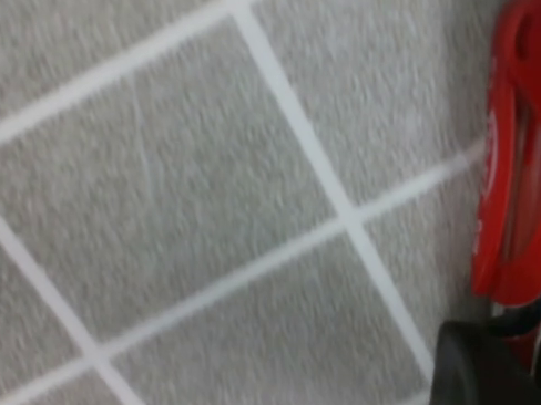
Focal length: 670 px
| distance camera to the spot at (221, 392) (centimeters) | 11 |
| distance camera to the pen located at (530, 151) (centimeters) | 10 |
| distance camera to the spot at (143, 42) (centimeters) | 10 |
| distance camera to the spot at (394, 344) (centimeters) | 12 |
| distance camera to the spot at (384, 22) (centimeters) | 10 |
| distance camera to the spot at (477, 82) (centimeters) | 10 |
